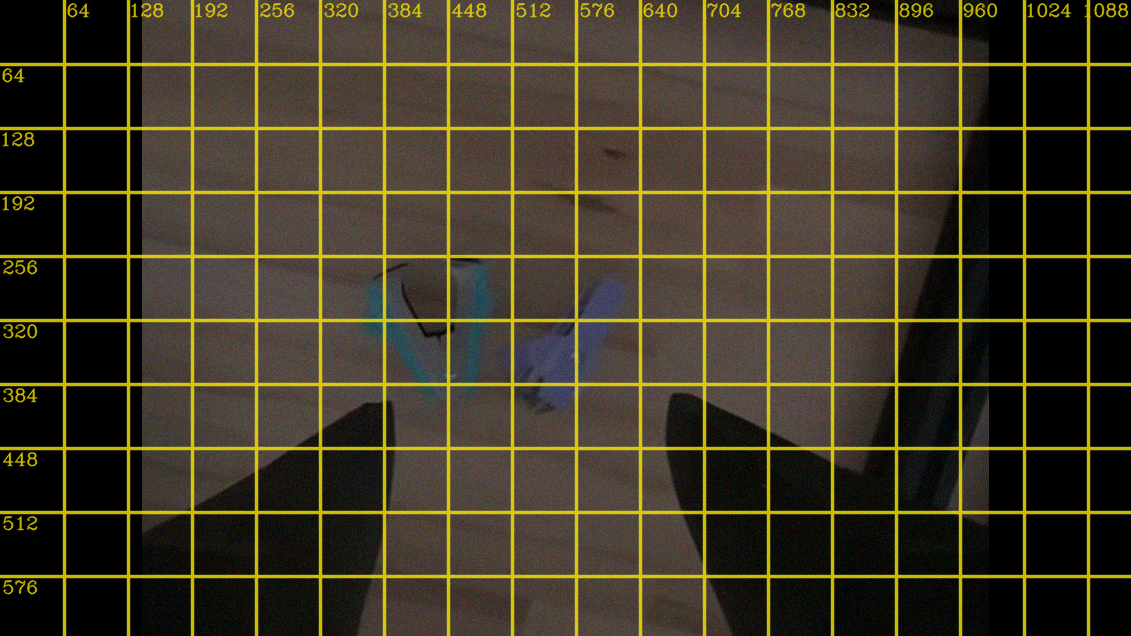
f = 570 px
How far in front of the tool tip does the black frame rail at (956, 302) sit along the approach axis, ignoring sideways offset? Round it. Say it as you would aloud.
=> Ten centimetres
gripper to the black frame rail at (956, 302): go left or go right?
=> Right
